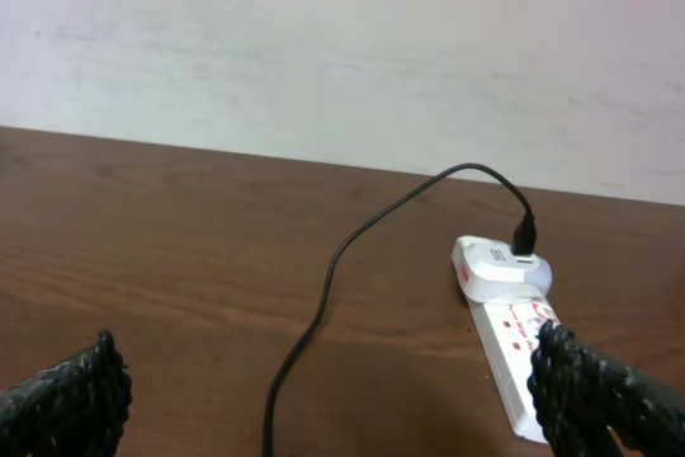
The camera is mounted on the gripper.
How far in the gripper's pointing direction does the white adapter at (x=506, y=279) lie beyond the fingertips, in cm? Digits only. 20.8
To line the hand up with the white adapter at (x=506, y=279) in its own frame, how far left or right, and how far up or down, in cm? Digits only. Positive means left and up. [-14.6, -10.3]
